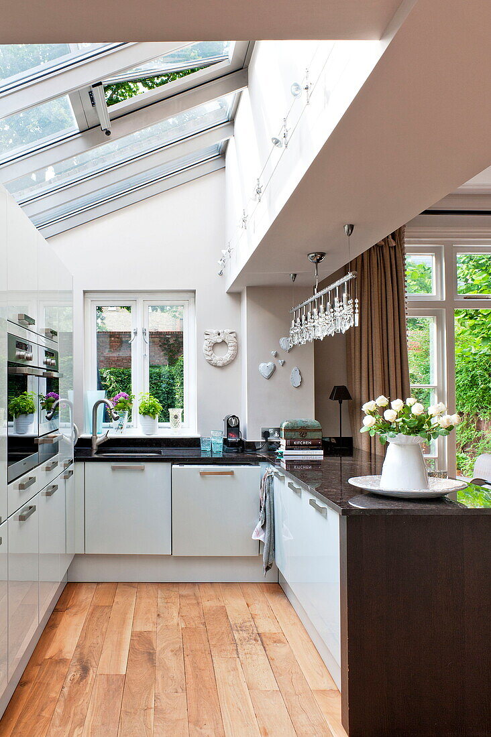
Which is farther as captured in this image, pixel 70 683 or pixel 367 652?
pixel 70 683

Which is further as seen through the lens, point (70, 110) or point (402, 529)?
point (70, 110)

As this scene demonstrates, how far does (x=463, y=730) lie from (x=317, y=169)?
2077 mm

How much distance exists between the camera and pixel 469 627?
2.16 metres

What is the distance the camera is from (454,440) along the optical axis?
198 inches

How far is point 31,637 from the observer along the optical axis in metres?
2.73

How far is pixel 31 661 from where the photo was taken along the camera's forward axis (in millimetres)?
2787

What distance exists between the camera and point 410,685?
7.00 feet

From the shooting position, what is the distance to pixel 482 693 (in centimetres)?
215

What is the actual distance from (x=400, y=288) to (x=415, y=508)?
2.84 m

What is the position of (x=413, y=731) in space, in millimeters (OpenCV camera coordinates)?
(598, 1293, 2127)

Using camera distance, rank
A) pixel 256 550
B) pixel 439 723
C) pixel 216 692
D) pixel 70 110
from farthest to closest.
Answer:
pixel 256 550 → pixel 70 110 → pixel 216 692 → pixel 439 723

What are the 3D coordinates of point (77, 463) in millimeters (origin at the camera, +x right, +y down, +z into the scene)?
(-1118, 636, 3975)

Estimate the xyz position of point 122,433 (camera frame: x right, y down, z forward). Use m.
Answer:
(-0.98, 0.51, 4.75)

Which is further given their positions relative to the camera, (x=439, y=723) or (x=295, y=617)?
(x=295, y=617)

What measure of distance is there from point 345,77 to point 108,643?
2736mm

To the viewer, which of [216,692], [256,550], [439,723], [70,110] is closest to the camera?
[439,723]

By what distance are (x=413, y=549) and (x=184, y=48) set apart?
2.51m

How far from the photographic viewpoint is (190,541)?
3.94m

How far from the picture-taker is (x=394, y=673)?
2.14 metres

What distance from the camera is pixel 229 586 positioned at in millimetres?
3920

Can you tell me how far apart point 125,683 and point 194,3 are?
2.55 meters

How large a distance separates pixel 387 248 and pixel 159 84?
2264 mm
